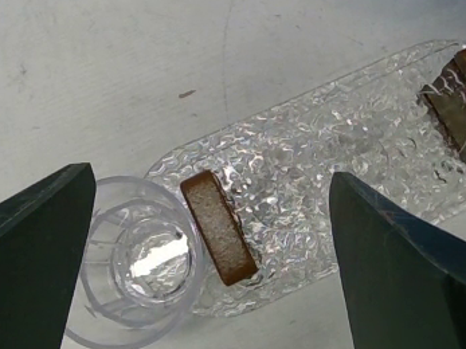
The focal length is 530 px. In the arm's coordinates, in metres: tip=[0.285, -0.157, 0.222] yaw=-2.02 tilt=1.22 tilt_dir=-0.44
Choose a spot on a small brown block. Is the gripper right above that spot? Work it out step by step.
Small brown block: pixel (216, 220)
Going straight down, the gripper lands at: (228, 235)
Offset right in the image ≈ -0.007 m
Offset up in the image ≈ 0.007 m
Image right, in the arm's axes = (cos(yaw), sin(yaw)) = (cos(-2.02), sin(-2.02)) = (-0.434, -0.901)
Image up, in the arm's axes = (-sin(yaw), cos(yaw)) = (0.901, -0.434)
Move = offset right × image right + offset up × image up = -0.007 × (-0.434, -0.901) + 0.007 × (0.901, -0.434) = (0.009, 0.003) m
Goal = tip + move = (0.285, -0.157) + (0.009, 0.003) = (0.294, -0.154) m
Distance to move = √(0.009² + 0.003²) = 0.009 m
Lined up (within 0.02 m)? 0.009 < 0.02, so yes
